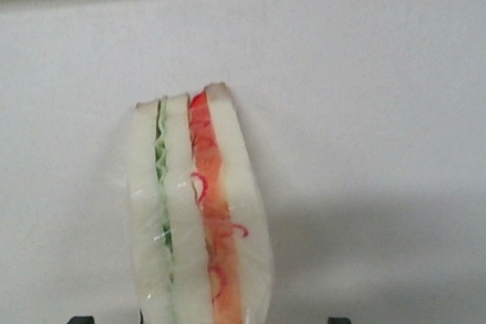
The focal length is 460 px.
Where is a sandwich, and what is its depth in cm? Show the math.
Location: (199, 260)
Edges: (136, 280), (273, 265)
Apparent size = sqrt((273 - 136)^2 + (280 - 265)^2) = 138 px
Physical size: about 4.8 cm
Distance from the camera = focal length * physical size / apparent size = 460 * 4.8 / 138 = 16.0 cm
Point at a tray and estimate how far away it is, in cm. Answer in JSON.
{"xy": [424, 129], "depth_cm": 23.8}
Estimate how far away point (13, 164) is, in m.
0.227
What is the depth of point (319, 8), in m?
0.229
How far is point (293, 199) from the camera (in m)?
0.237
